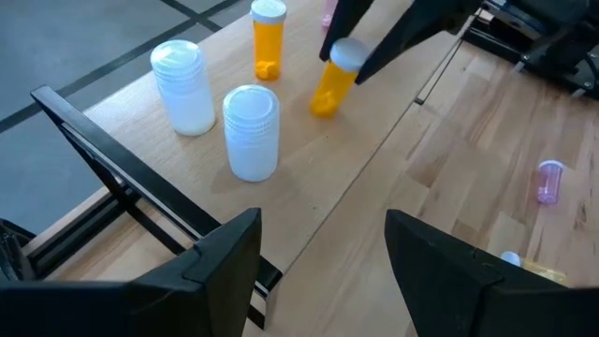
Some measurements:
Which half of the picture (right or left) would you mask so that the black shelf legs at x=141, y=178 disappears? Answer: Left.
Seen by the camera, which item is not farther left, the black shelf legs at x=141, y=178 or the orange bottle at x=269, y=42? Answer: The orange bottle.
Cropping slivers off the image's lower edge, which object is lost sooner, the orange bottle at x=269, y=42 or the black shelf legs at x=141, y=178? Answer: The black shelf legs.
